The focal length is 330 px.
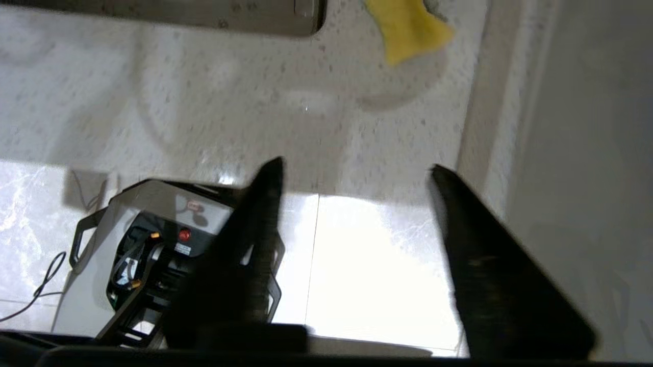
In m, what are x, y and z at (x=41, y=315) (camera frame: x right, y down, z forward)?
(-1.081, 0.488, 1.240)

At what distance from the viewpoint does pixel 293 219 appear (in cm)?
116.4

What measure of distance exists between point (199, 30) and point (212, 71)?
0.03m

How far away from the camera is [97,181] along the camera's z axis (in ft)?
3.73

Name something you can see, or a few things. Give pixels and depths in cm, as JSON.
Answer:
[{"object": "sponge", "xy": [408, 28], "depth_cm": 20.7}]

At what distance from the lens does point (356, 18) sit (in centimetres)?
21.7

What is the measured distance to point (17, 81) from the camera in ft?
0.76

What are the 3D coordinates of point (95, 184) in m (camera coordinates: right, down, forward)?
(-0.804, -0.005, 1.138)

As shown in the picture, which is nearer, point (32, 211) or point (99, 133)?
point (99, 133)

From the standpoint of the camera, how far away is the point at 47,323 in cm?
124.5

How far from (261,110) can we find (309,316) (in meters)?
1.12

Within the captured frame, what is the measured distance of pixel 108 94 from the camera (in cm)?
23.0

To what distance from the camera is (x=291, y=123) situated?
0.23m

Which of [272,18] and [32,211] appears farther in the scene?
[32,211]

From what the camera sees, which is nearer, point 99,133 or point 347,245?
point 99,133

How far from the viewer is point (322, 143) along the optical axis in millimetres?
233

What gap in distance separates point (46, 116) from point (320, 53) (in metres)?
0.20

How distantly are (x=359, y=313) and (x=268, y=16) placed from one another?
1.13 m
